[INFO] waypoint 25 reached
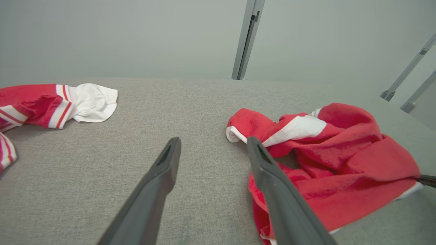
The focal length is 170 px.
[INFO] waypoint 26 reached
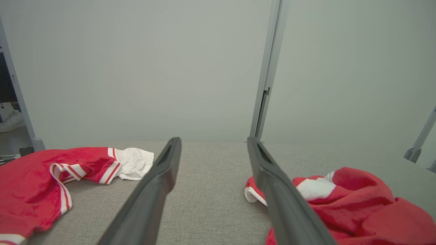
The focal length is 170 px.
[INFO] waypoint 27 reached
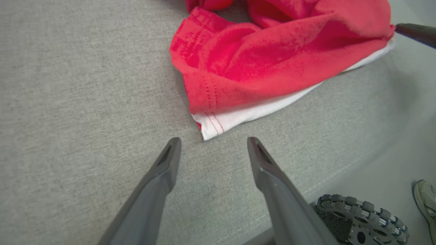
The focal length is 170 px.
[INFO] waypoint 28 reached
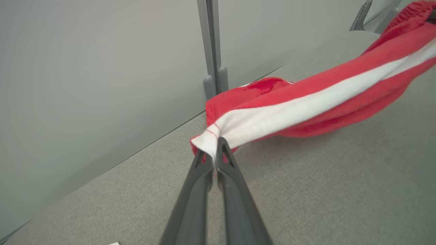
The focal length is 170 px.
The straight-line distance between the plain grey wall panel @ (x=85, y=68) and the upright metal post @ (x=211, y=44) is 33cm.
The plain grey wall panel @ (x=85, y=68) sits 34cm from the camera.
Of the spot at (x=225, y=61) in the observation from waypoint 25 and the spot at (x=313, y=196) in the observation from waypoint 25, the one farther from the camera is the spot at (x=225, y=61) in the observation from waypoint 25.
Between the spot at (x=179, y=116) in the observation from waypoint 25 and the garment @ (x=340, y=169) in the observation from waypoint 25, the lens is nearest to the garment @ (x=340, y=169) in the observation from waypoint 25.
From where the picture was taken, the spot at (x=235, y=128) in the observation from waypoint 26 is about 77cm away.
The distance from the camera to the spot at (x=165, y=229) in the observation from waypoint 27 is 11cm.
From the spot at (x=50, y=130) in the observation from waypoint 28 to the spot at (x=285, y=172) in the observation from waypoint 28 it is 51cm.
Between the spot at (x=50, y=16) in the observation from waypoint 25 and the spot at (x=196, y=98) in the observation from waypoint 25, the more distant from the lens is the spot at (x=50, y=16) in the observation from waypoint 25.
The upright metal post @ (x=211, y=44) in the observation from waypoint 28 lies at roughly 52cm from the camera.
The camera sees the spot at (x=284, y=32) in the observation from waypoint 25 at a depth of 67cm.
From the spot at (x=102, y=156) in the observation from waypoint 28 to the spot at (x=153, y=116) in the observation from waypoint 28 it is 20cm.
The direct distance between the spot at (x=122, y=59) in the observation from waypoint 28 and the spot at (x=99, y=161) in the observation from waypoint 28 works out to 36cm.
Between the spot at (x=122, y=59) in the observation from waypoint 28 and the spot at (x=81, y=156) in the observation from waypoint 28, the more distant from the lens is the spot at (x=81, y=156) in the observation from waypoint 28.
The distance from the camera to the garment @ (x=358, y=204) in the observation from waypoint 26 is 21cm.
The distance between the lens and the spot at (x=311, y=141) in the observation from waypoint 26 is 86cm.
